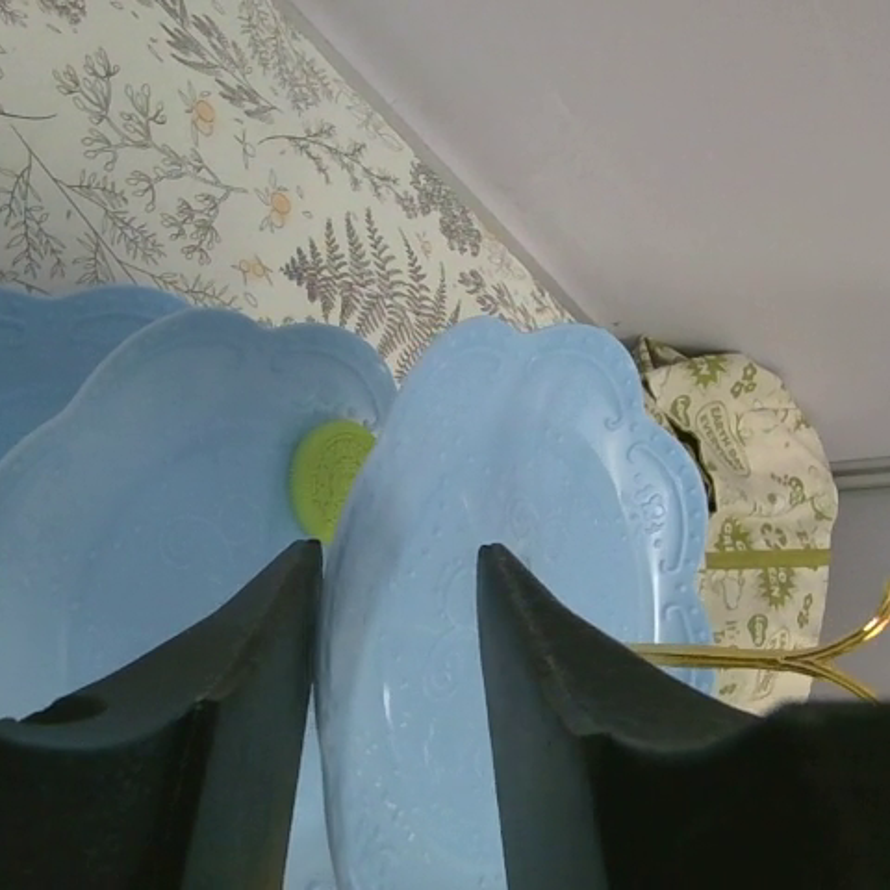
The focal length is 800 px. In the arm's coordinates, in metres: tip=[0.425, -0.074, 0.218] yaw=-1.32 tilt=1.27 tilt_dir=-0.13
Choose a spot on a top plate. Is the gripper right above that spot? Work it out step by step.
Top plate: at (551, 483)
Going straight down, the gripper lands at: (381, 555)
Offset right in the image ≈ 0.055 m
Offset up in the image ≈ 0.021 m
Image right, in the arm's axes = (cos(yaw), sin(yaw)) = (cos(-1.32), sin(-1.32)) = (0.248, -0.969)
Image up, in the arm's axes = (-sin(yaw), cos(yaw)) = (0.969, 0.248)
Move = offset right · image right + offset up · image up = 0.055 · (0.248, -0.969) + 0.021 · (0.969, 0.248) = (0.034, -0.048) m
New position = tip + move = (0.425, -0.074) + (0.034, -0.048) = (0.459, -0.122) m
Distance to move = √(0.034² + (-0.048)²) = 0.059 m
Lined up (within 0.02 m)? 0.059 ≥ 0.02, so no
